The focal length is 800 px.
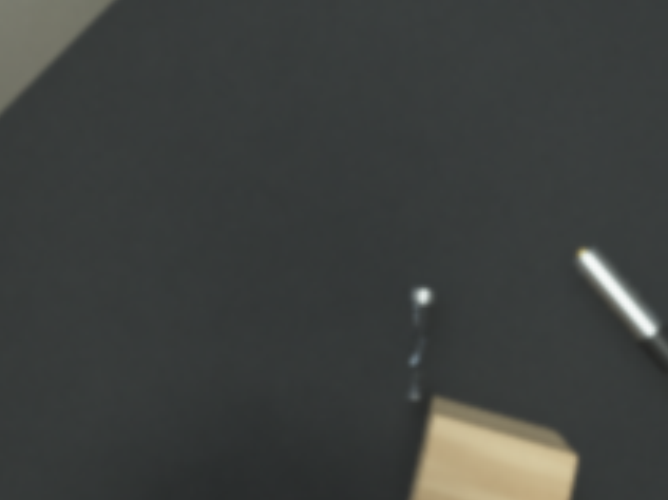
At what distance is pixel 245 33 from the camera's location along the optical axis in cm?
29.7

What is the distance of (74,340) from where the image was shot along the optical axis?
0.982 ft

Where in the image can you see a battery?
(631,311)

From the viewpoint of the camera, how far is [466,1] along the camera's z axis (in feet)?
0.947

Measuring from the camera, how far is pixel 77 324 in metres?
0.300

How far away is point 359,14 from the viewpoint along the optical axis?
0.961 feet

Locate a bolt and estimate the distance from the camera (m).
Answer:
(419, 343), 0.280 m

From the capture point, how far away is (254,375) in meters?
0.291

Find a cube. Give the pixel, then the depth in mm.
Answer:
(489, 498), 242 mm

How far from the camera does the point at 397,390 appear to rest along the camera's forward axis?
0.286m
